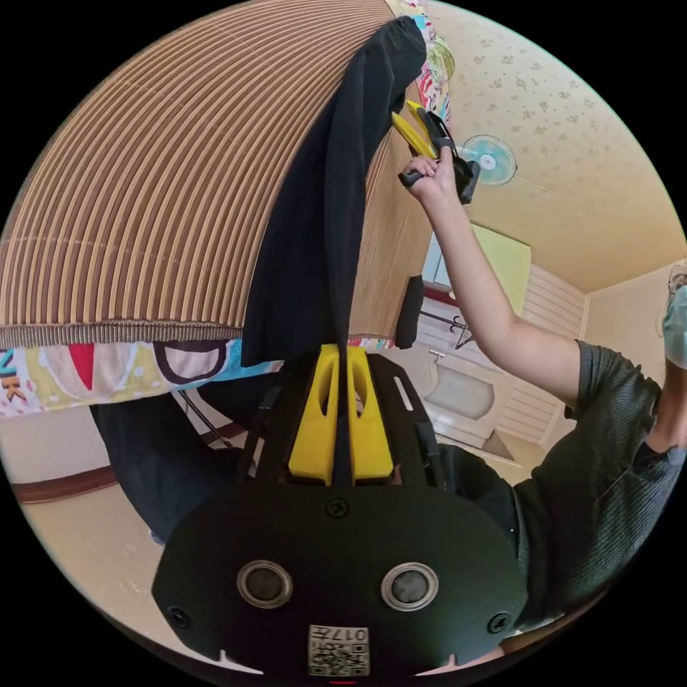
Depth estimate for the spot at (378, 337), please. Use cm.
65.3
